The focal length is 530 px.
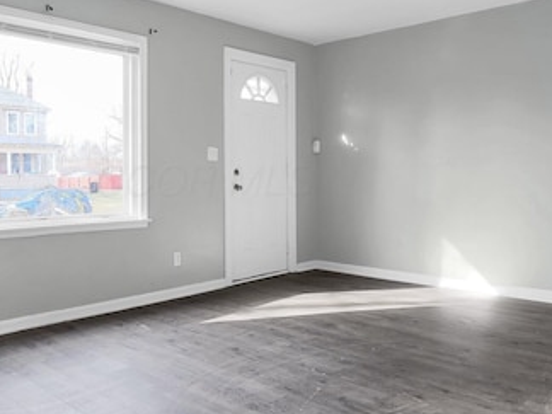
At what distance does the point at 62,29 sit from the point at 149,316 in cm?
234

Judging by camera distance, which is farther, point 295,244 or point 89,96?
point 295,244

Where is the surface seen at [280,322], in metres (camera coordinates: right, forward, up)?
(0.01, 4.13, -0.87)

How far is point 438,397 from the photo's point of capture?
2.84m

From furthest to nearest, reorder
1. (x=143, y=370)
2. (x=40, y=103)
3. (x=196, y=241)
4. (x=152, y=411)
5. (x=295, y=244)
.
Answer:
(x=295, y=244)
(x=196, y=241)
(x=40, y=103)
(x=143, y=370)
(x=152, y=411)

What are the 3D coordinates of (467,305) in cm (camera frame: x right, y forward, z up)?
(158, 482, -82)

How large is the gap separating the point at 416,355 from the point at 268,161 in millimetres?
2922

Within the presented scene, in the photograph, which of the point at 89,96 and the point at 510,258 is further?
the point at 510,258

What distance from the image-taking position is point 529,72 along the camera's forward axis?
506 centimetres

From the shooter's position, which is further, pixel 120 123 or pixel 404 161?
pixel 404 161

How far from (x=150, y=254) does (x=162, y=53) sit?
179cm

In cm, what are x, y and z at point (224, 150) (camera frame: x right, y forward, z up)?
(-53, 526, 57)

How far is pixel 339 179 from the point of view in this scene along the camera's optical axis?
247 inches

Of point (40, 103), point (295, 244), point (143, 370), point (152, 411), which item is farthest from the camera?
point (295, 244)

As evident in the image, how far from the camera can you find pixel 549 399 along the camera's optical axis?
2.89 meters

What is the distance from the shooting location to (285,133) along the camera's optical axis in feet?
19.9

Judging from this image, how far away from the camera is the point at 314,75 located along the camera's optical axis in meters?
6.42

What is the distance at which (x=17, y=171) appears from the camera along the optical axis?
3.68 m

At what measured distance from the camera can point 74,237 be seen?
399cm

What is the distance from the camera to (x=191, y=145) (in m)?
4.92

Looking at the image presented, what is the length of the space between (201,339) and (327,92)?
12.1 feet

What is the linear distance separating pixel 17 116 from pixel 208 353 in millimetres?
2176

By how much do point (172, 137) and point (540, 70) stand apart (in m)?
3.31
